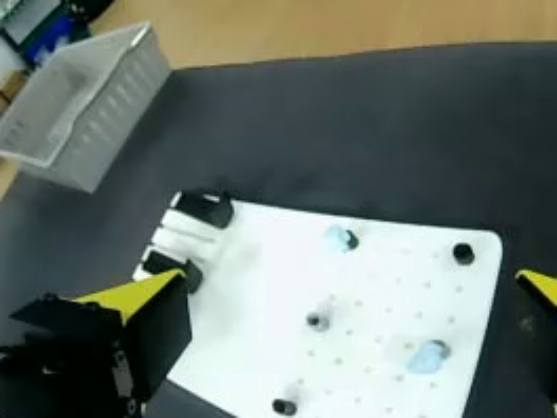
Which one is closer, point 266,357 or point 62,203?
point 266,357

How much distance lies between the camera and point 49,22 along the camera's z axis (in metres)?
3.22

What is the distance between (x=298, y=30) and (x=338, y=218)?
178.0 cm

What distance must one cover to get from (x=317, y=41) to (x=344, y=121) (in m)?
1.55

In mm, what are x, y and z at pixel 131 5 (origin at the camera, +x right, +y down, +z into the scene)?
(-1361, -1695, 3499)

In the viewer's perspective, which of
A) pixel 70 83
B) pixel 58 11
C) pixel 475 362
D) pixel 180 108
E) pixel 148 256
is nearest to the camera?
pixel 475 362

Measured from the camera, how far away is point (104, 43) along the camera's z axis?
655 mm

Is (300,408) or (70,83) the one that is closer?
(300,408)

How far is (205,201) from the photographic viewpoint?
376 mm

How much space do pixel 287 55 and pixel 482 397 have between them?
179.1 cm

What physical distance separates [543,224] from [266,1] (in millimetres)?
2293

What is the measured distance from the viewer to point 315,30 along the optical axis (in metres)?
1.84

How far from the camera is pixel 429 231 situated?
0.28 m

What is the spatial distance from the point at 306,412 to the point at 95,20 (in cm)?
434.2

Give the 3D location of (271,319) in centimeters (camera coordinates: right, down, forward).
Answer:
(-0.7, 7.7, 30.7)

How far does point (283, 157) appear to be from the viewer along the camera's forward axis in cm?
39.4

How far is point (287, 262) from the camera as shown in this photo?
325 millimetres

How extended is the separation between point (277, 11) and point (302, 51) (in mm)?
468

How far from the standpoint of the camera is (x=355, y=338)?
0.27m

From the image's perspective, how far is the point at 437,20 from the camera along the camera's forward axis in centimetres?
149.1

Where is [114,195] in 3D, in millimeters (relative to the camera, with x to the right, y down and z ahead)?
(-195, -10, 508)

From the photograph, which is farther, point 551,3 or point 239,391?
point 551,3

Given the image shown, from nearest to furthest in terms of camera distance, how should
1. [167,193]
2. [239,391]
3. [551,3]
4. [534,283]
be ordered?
1. [534,283]
2. [239,391]
3. [167,193]
4. [551,3]
